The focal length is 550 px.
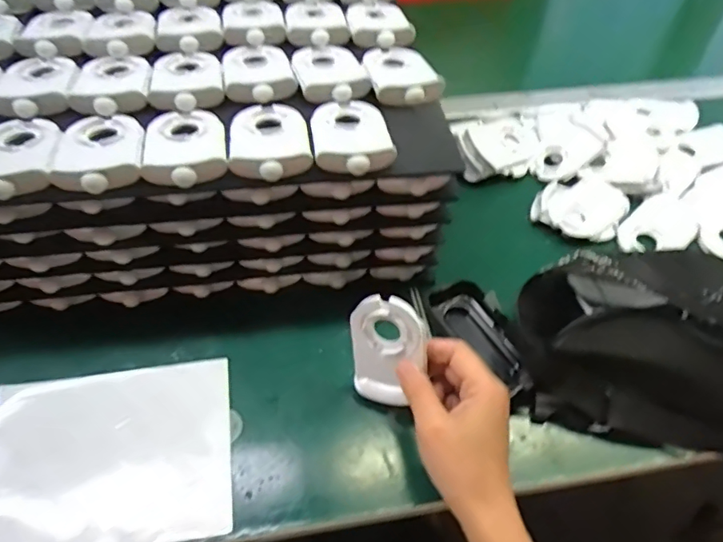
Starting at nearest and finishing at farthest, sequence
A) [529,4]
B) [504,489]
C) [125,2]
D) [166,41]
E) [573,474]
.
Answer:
1. [504,489]
2. [573,474]
3. [166,41]
4. [125,2]
5. [529,4]

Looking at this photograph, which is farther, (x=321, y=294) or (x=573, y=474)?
(x=321, y=294)

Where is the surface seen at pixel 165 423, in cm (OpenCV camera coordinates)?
(-14.6, 11.4, 41.1)

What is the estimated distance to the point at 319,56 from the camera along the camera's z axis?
1.602 feet

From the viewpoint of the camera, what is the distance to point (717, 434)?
0.416 m

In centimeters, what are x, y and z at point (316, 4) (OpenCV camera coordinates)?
(-4.5, -26.5, 54.5)

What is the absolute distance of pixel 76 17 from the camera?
1.631 ft

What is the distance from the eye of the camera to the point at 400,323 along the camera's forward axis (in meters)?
0.392

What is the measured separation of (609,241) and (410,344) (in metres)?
0.277

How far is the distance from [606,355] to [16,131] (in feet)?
1.525

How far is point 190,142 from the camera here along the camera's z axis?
15.63 inches

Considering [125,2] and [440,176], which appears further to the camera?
[125,2]

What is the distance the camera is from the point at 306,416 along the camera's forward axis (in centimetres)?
42.9

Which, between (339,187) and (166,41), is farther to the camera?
(166,41)

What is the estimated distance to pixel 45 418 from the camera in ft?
1.300

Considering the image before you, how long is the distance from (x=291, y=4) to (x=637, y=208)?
16.16 inches

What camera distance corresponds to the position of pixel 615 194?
577 millimetres

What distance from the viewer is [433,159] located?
416mm

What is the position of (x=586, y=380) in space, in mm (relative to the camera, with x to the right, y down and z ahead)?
(173, 84, 422)

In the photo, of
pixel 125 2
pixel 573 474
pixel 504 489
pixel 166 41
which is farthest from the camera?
pixel 125 2

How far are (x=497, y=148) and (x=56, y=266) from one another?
0.445 metres

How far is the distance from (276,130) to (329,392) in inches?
8.24

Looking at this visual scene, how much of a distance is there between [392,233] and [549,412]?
0.189 m
